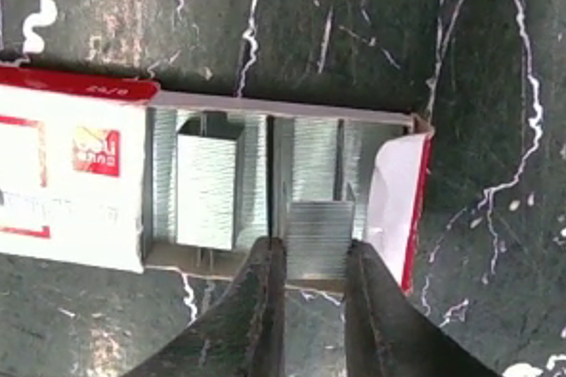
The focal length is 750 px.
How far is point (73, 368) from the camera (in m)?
0.187
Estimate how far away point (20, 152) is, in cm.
15.0
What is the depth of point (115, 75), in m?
0.154
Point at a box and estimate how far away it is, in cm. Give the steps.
Position in the image: (12, 159)
Edges: (102, 265), (125, 79)
Size in pixels = √((125 - 102)² + (265 - 79)²) = 187 px
True size ≈ 4.0 cm
Distance from the camera = focal length × true size / size in pixels = 750 × 4.0 / 187 = 16.0 cm
